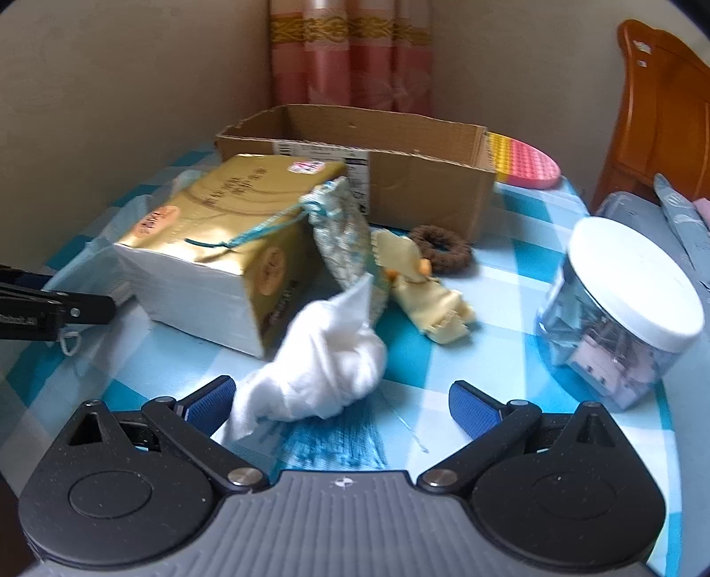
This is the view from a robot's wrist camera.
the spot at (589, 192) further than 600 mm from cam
yes
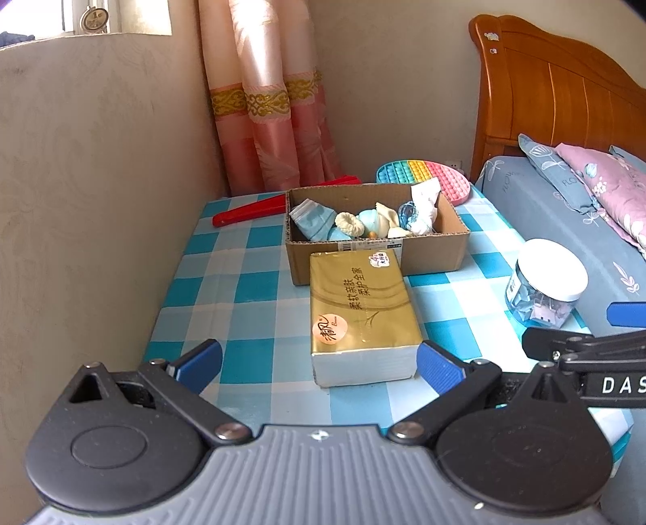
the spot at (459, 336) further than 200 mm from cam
yes
